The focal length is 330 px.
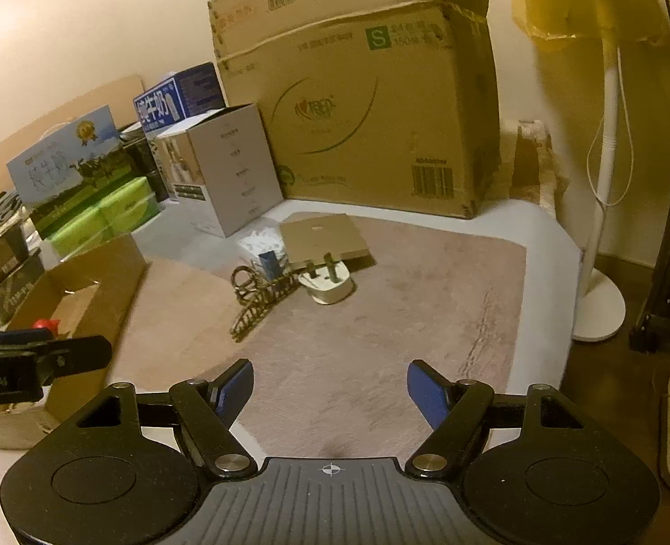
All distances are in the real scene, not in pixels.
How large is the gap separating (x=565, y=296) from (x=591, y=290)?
0.71 m

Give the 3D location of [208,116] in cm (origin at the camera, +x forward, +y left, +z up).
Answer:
(42.5, 17.9, 22.5)

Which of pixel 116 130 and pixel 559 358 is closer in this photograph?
pixel 559 358

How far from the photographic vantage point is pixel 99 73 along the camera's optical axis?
1300 mm

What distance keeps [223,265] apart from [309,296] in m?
0.16

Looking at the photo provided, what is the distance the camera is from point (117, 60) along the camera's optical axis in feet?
4.45

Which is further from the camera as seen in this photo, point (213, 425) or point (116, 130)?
point (116, 130)

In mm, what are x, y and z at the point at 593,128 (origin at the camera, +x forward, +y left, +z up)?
(642, -688, 391)

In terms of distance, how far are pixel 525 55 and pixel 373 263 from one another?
0.78 m

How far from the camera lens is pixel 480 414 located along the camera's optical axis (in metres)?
0.07

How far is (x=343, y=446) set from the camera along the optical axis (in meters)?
0.21

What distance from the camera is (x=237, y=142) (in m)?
0.47

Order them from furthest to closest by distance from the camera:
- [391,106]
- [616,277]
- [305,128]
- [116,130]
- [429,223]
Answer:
[616,277]
[116,130]
[305,128]
[429,223]
[391,106]

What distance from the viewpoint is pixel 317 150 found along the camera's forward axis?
474mm

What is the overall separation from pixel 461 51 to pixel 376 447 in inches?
15.73

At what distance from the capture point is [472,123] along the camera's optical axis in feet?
1.19

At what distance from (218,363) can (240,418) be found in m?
0.07

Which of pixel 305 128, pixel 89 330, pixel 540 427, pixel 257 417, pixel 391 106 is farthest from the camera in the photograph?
pixel 305 128

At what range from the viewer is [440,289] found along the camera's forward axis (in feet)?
1.04

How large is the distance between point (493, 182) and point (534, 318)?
0.28 m

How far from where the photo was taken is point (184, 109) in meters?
0.51

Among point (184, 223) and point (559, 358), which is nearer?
point (559, 358)

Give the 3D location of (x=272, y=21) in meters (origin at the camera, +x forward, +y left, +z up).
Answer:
(0.373, 0.086, 0.354)
